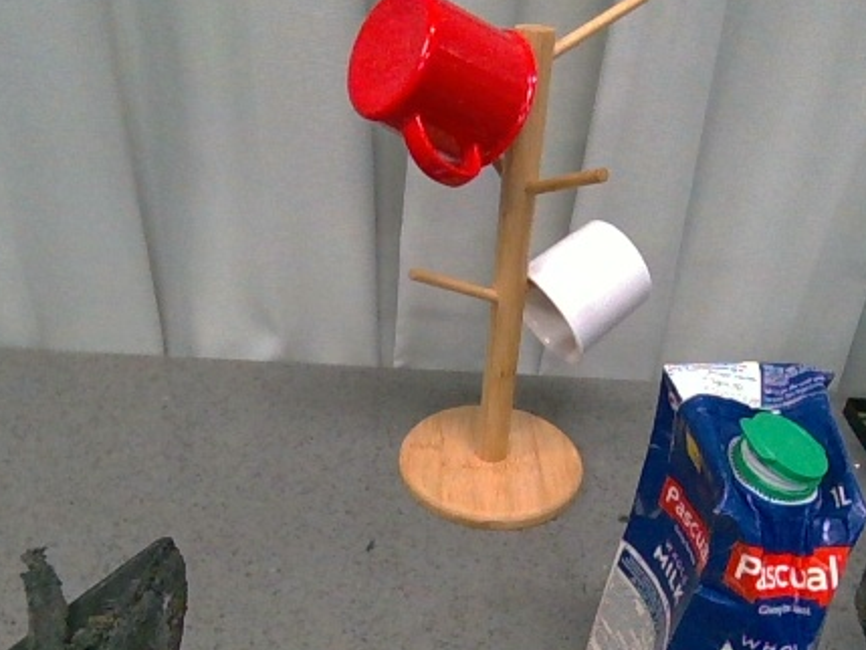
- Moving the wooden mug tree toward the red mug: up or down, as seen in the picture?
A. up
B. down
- A. up
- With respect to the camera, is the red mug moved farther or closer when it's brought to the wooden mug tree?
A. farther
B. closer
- A. farther
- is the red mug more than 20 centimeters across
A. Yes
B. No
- B. No
